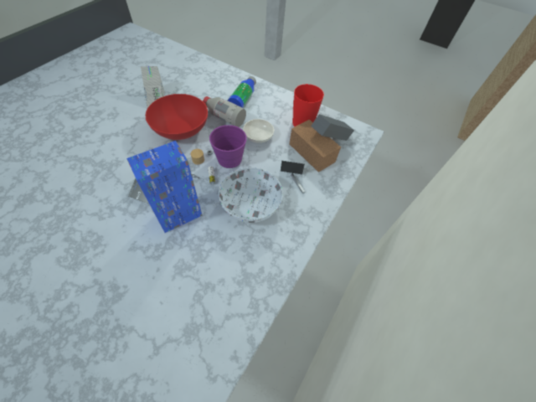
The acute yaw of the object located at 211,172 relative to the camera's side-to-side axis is 79 degrees.
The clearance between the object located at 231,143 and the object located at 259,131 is 4.0 centimetres.
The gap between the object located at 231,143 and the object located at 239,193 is 3.8 centimetres.
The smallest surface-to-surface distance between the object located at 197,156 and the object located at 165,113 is 4.1 centimetres.
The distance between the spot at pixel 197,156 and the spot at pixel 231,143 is 9.8 centimetres.
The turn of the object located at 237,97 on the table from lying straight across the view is 69 degrees.
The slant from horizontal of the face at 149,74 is 45 degrees.
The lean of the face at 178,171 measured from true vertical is 0 degrees.
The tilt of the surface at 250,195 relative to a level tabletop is 0 degrees.
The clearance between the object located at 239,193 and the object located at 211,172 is 4.1 centimetres.
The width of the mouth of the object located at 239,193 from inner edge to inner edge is 14.4 centimetres.
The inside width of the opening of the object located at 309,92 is 7.9 centimetres.
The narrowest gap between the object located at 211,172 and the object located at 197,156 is 2.8 centimetres.
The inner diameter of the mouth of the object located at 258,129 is 8.4 centimetres.
